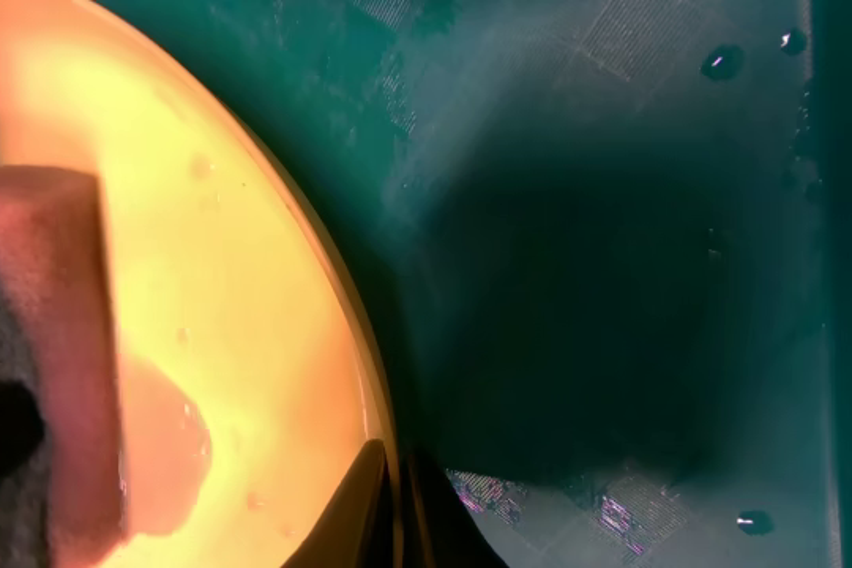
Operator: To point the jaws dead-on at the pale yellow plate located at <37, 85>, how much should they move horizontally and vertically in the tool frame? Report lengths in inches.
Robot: Left: 3.1 inches, up: 2.5 inches
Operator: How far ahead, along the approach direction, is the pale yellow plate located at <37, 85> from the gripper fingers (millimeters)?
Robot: About 47 millimeters
